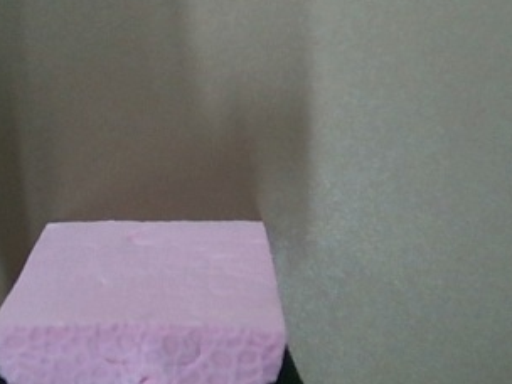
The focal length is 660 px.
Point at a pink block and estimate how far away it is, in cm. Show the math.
Location: (138, 332)
Endpoints: (2, 376), (275, 376)
Size in the image = 275 - 2 = 273 px
Actual size ≈ 5.1 cm
Distance = focal length · actual size / size in the image = 660 · 5.1 / 273 = 12.3 cm
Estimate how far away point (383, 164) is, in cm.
17.6
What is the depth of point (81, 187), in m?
0.18
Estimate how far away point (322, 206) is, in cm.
17.9
